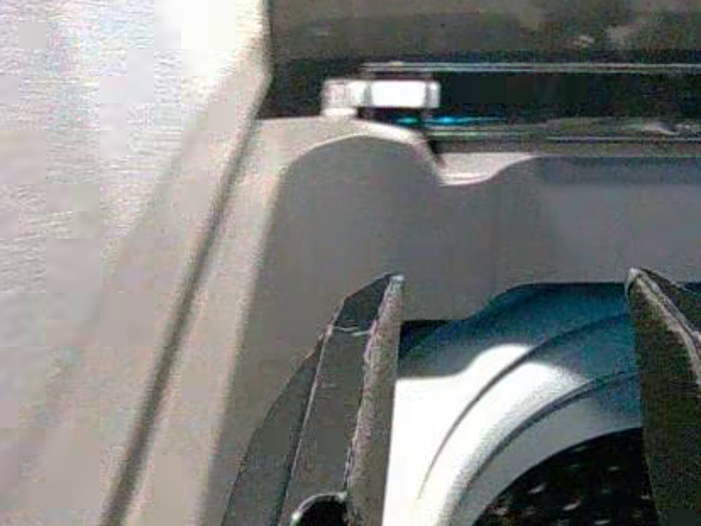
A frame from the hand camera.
How far is the point at (266, 293) from where the picture was taken?
Answer:
Maybe 19.0 cm.
Tell me how far into the scene the point at (236, 185) sits, measured from the camera.
Answer:
It's roughly 21.7 cm from the lens.
The point at (664, 310) — depth?
Answer:
It's roughly 9.0 cm from the lens.
The point at (375, 427) nearer to the lens than the point at (227, 290)?
Answer:
yes
Estimate the camera's range to the point at (425, 17).
Answer:
Roughly 26.2 cm.
Along the viewing direction, how far away is the point at (141, 471)?
Answer:
Estimated at 12.4 cm.
